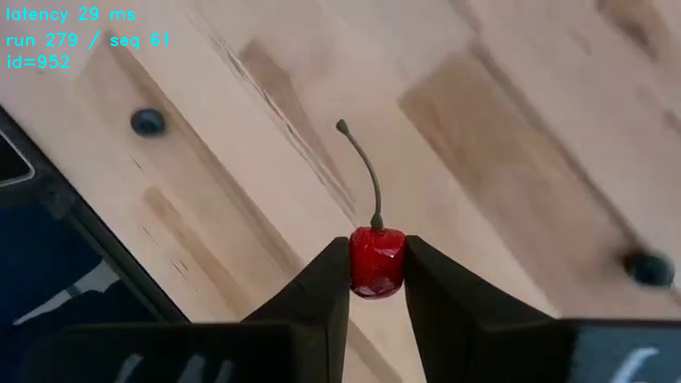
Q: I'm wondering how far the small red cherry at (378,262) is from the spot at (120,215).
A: Straight line: 17.7 centimetres.
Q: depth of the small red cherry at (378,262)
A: The small red cherry at (378,262) sits about 9.7 centimetres away.
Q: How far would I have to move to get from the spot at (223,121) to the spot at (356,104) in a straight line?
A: ~6.7 centimetres
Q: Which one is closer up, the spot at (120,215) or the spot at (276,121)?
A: Closer: the spot at (276,121)
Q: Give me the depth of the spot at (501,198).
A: Its depth is about 14.5 centimetres.
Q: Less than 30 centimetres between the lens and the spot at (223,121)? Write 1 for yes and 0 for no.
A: 1
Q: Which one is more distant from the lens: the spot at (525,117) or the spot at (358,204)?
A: Probably the spot at (358,204).
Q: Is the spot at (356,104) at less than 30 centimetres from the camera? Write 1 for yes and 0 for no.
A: 1
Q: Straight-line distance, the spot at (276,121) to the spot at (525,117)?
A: Somewhere around 10.6 centimetres.
